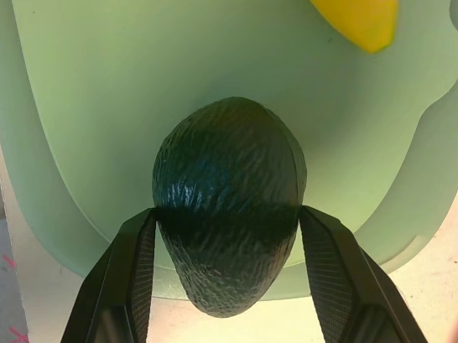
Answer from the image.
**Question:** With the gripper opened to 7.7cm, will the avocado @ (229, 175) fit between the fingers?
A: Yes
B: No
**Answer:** A: Yes

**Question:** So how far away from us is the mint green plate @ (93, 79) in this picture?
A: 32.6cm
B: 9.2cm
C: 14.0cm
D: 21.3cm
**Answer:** C: 14.0cm

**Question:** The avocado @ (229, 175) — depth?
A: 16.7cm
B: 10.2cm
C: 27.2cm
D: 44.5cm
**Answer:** B: 10.2cm

